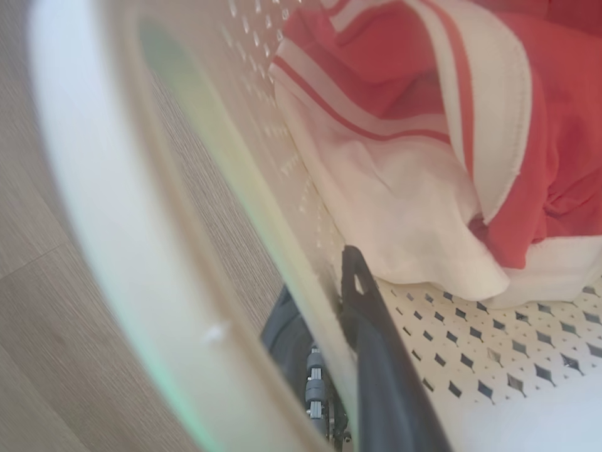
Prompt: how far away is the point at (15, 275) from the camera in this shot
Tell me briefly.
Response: Estimated at 17.7 inches.

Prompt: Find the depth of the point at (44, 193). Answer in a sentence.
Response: The point at (44, 193) sits about 16.6 inches away.

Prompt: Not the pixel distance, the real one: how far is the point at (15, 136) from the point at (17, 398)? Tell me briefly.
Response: ~15.4 inches

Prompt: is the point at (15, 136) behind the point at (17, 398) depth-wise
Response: No.

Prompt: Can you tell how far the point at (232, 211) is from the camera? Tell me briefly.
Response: Roughly 16.0 inches from the viewpoint.

